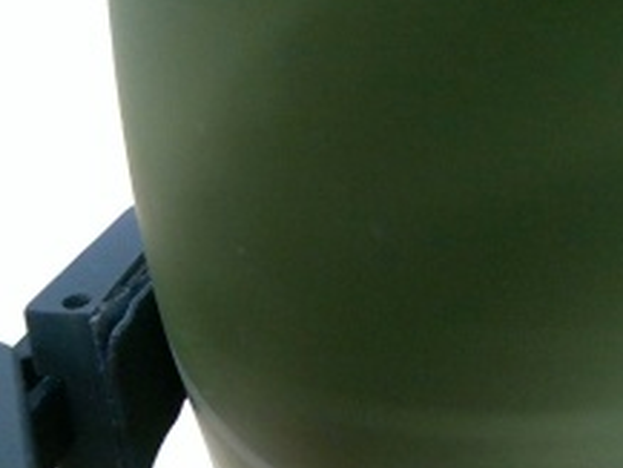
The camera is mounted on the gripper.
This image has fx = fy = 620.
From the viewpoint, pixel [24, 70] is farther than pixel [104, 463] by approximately 24 cm.
